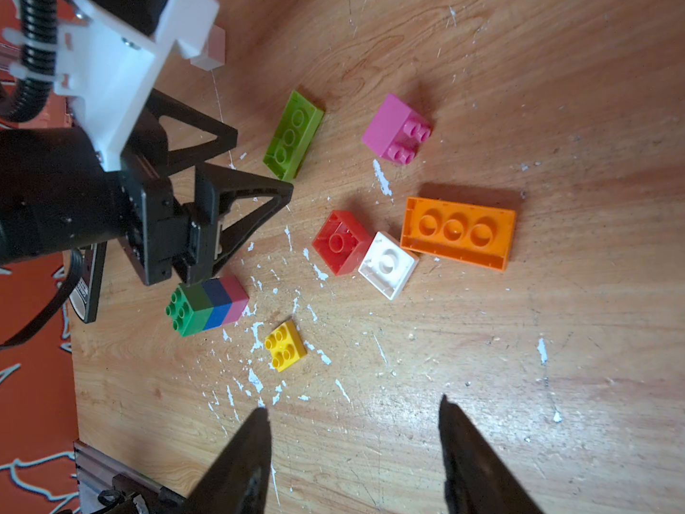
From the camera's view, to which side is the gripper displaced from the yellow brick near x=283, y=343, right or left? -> Right
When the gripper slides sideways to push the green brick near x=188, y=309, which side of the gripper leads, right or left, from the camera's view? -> Left
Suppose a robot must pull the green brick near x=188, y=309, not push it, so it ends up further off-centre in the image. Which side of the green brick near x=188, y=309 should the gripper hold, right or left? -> Left
